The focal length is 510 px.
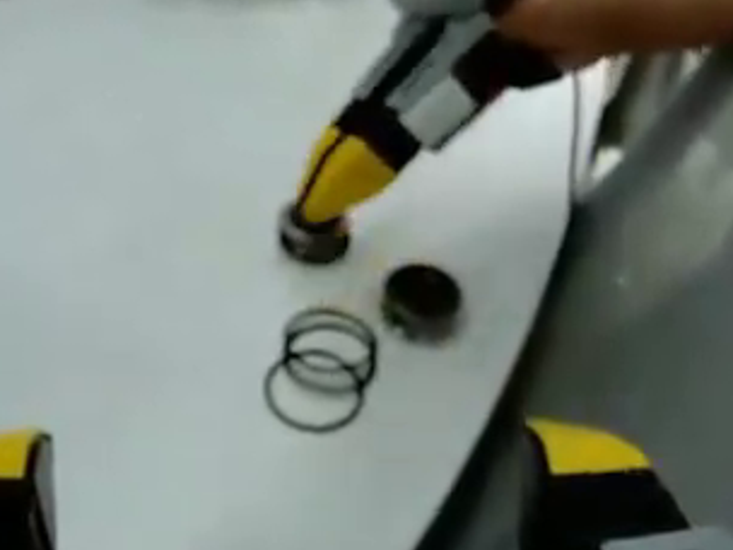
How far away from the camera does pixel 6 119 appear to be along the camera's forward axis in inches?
15.09

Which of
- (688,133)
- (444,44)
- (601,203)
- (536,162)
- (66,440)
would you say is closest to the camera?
(66,440)

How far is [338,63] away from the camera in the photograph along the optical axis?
1.789 feet

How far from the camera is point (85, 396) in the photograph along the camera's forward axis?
20.5cm

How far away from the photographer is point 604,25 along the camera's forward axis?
0.769 feet

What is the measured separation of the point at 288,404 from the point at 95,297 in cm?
12.1

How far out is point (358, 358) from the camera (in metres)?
0.25

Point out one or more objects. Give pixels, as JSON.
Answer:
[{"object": "rings", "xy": [324, 365]}]

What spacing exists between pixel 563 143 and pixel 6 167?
490mm

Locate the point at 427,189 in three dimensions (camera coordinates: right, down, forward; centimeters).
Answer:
(4.5, -6.1, 36.7)

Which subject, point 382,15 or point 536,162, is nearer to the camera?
point 536,162

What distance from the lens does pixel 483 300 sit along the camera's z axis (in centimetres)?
28.9

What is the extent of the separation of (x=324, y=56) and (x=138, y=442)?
490 millimetres

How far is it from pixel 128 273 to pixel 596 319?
28.3 centimetres

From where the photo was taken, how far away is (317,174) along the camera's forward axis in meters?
0.26

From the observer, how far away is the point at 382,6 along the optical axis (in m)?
0.78

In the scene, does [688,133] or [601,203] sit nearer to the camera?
[688,133]

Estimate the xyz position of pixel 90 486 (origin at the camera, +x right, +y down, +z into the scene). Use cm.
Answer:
(-10.6, 9.0, 17.5)
